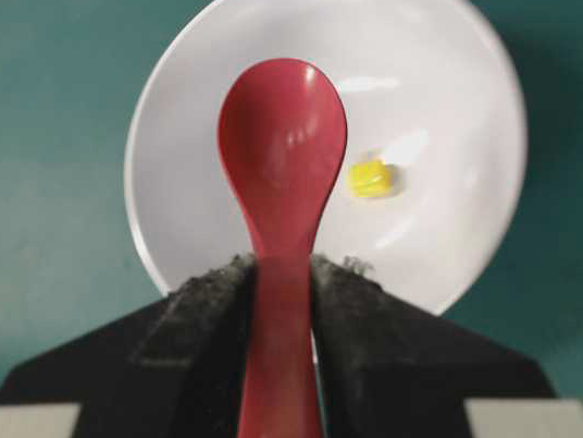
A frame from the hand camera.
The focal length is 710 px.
Input: If I'm looking through this camera, how far away is the spot at pixel (x=434, y=235)?
Output: The image puts the spot at pixel (x=434, y=235) at a depth of 29.7 cm.
Input: How far off is the spot at pixel (x=24, y=3) from the spot at pixel (x=434, y=235)?
Output: Going straight from the spot at pixel (x=434, y=235) to the spot at pixel (x=24, y=3) covers 27.0 cm.
Input: How far off is the spot at pixel (x=67, y=192) from the spot at pixel (x=20, y=275)?
Output: The straight-line distance between the spot at pixel (x=20, y=275) and the spot at pixel (x=67, y=192) is 5.3 cm.
Input: Range to the spot at pixel (x=324, y=51)?
Output: The camera depth at the spot at pixel (x=324, y=51) is 31.8 cm.
